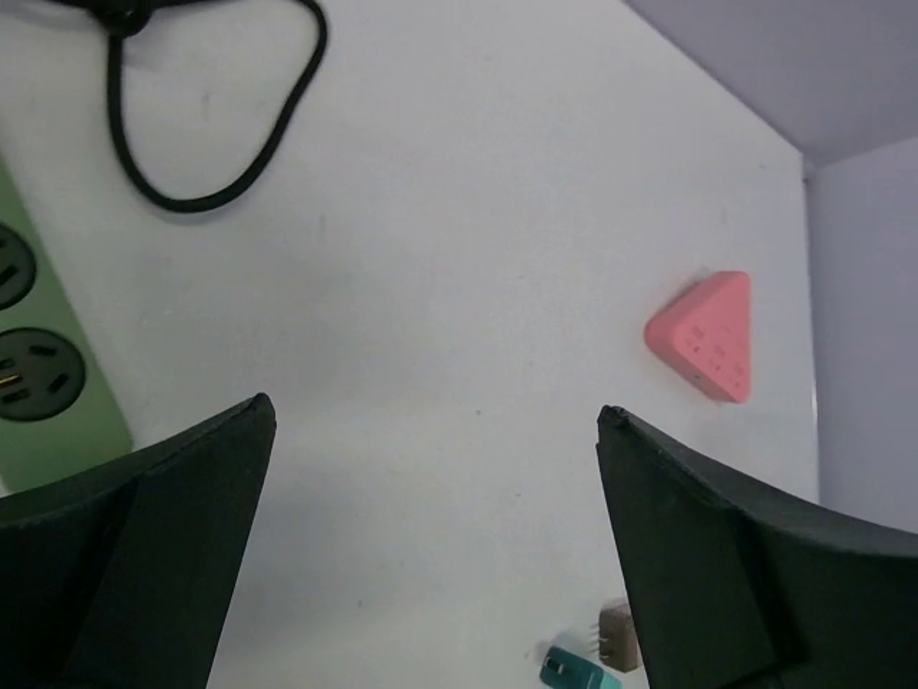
Along the direction of approach, how far does the green power strip at [62, 422] lie ahead of the tips? Answer in a sentence.
Answer:
That'd be 3.5 cm.
What's the horizontal offset of the green power strip at [62, 422] from the tool tip in this view? Tell me briefly.
Answer:
About 15.2 cm left, I think.
Distance between end-effector fingertips and the pink plug at [703, 333]? Tell me briefly.
Answer:
roughly 44.5 cm
